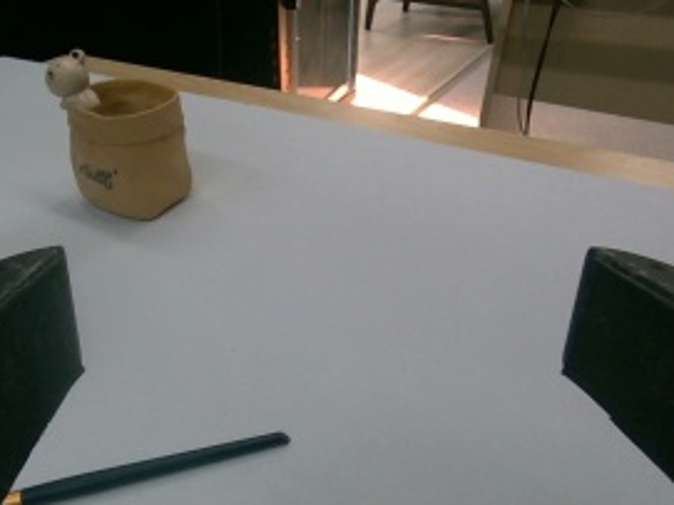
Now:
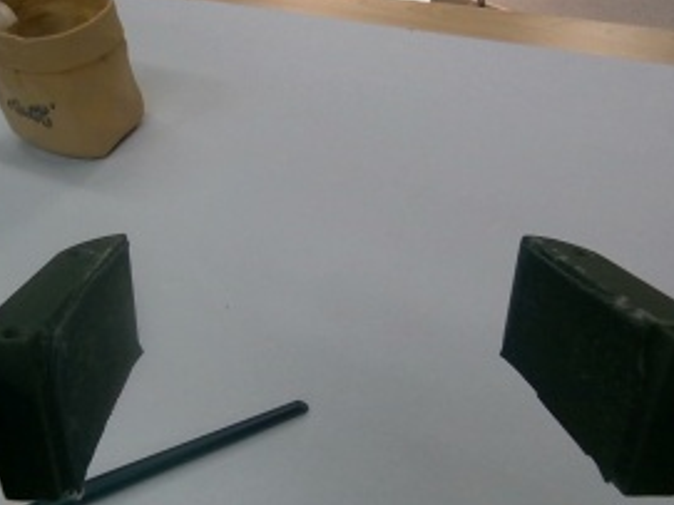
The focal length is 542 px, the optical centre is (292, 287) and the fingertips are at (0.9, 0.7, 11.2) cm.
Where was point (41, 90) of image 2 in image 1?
[108, 158]
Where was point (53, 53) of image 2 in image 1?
[123, 129]
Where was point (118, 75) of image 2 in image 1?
[173, 153]
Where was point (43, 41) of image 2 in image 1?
[117, 119]
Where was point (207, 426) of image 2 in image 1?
[188, 444]
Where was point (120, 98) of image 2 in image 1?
[173, 171]
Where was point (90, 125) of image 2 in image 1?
[144, 191]
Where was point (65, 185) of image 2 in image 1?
[114, 238]
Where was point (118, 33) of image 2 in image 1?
[178, 120]
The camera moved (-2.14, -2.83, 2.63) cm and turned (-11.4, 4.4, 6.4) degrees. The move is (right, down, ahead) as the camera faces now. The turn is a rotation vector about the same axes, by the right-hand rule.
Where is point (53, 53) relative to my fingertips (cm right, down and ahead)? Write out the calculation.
Same point in image 1: (123, 129)
Lens distortion: small
Without the rotation = (123, 129) rotated by (11.4, -4.4, -6.4) degrees = (35, 22)
Shift in y = 22 - 53 = -31 px
Pixels from centre = 22 - 287 = -265 px
Depth = (focal length * move down - pixels from centre * move ahead) / shift = (542 * (-2.83) - (-265) * 2.63) / (-31) = (-1533.86 - (-696.95)) / (-31) = -836.91 / (-31) = 27.0 cm
Right of the camera = (x - centre x) * depth / focal length = (53 - 292) * 27.0 / 542 = -11.9 cm
Down from the camera = (y - centre y) * depth / focal length = (53 - 287) * 27.0 / 542 = -11.7 cm
Offset = (right, down, depth) - fingertips = (-11.9, -11.7, 27.0) - (0.9, 0.7, 11.2) = (-12.8, -12.4, 15.8) cm
Would closing now pinch that exact spot? no
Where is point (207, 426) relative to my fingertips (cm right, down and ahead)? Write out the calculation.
Same point in image 1: (188, 444)
Lens distortion: small
Without the rotation = (188, 444) rotated by (11.4, -4.4, -6.4) degrees = (161, 346)
Shift in y = 346 - 426 = -80 px
Pixels from centre = 346 - 287 = 59 px
Depth = (focal length * move down - pixels from centre * move ahead) / shift = (542 * (-2.83) - 59 * 2.63) / (-80) = (-1533.86 - 155.17) / (-80) = -1689.03 / (-80) = 21.1 cm
Right of the camera = (x - centre x) * depth / focal length = (207 - 292) * 21.1 / 542 = -3.3 cm
Down from the camera = (y - centre y) * depth / focal length = (426 - 287) * 21.1 / 542 = 5.4 cm
Offset = (right, down, depth) - fingertips = (-3.3, 5.4, 21.1) - (0.9, 0.7, 11.2) = (-4.2, 4.7, 9.9) cm
Would closing now pinch that exact spot? no
